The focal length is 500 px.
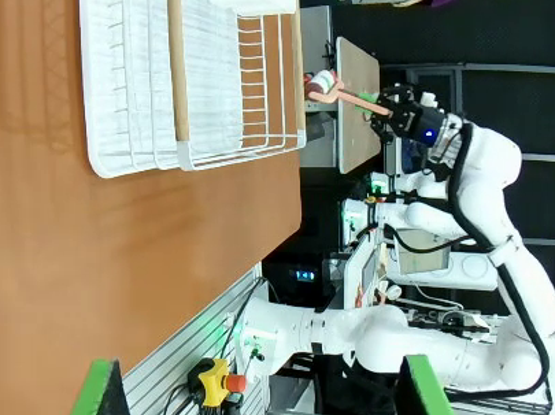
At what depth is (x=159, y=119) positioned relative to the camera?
66.9cm

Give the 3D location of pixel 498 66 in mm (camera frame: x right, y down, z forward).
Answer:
(1603, -1033, 3277)

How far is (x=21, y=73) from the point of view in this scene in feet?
1.397

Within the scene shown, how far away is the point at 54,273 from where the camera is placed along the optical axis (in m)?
0.473

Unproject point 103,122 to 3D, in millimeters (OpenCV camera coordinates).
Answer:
(-203, -101, 553)

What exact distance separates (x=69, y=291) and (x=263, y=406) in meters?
0.927

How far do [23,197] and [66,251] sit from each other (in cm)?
8.3

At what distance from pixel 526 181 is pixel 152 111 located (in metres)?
3.542

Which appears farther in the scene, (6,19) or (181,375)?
(181,375)

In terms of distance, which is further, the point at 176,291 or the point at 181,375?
the point at 181,375

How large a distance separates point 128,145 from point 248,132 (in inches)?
15.77

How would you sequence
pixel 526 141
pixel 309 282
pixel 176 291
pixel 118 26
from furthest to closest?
pixel 526 141, pixel 309 282, pixel 176 291, pixel 118 26

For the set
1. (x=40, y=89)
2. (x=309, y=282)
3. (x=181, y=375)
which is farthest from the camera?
(x=309, y=282)

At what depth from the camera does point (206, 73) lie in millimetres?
795

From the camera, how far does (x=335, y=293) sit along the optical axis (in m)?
2.570

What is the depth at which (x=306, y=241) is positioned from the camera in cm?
252.7

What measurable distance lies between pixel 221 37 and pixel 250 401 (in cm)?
85.4

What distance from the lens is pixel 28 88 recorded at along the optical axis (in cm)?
43.6

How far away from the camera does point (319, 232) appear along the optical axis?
2.490 m

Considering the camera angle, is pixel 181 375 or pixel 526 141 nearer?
pixel 181 375

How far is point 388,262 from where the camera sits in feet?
11.463

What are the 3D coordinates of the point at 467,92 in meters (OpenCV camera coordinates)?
(1.402, -0.853, 3.418)

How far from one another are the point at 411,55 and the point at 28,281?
11.363ft
